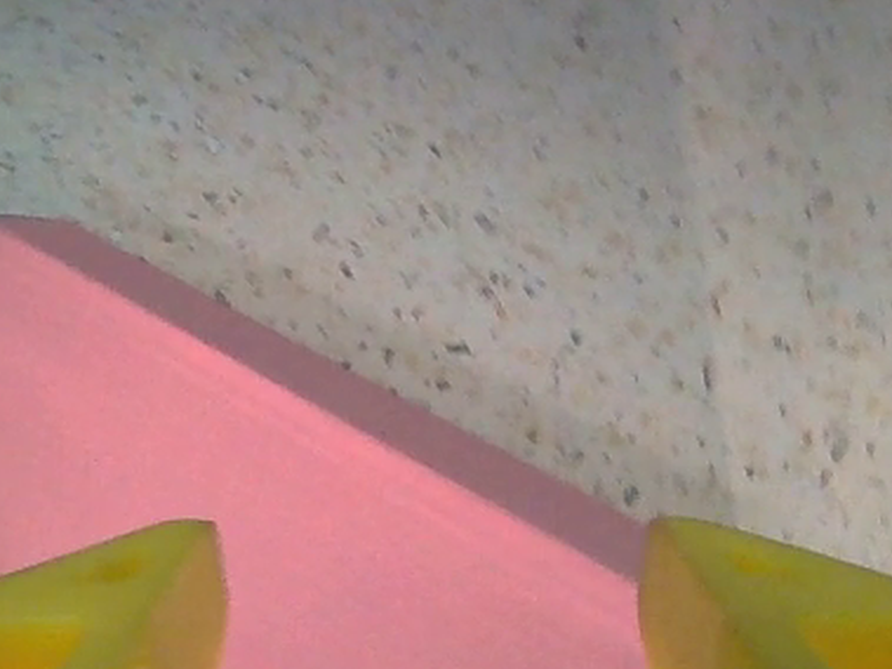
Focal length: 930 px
Determine if the end effector, advanced 0.04 m along its pointing direction, would still be short of the pink sheet @ (x=431, y=625). (yes/no)
yes
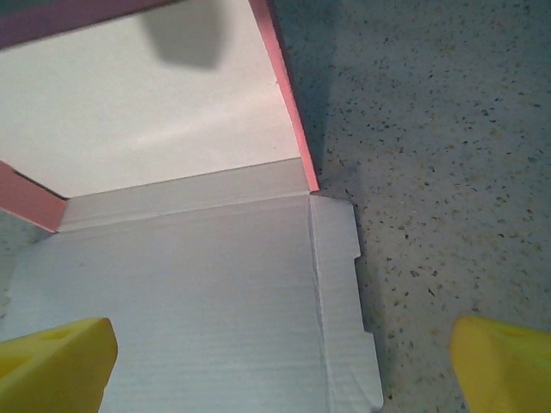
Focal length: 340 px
Determine if the end effector, advanced 0.3 m along its pointing direction, would still be short of the paper box @ (x=150, y=116). (yes/no)
no
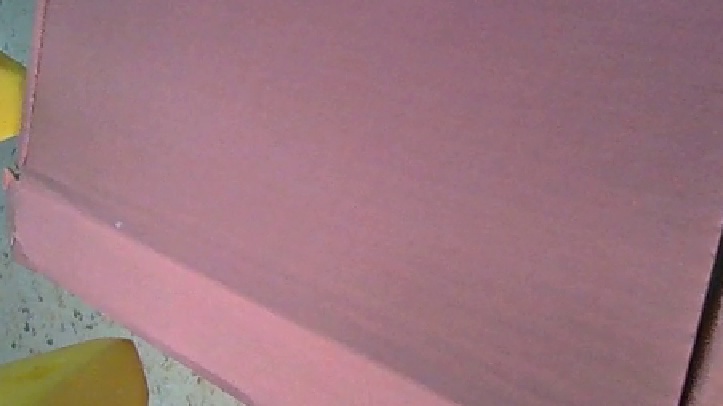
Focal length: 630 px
Determine if the end effector, advanced 0.08 m along its pointing direction, would still be short of the paper box @ (x=421, y=66). (yes/no)
no
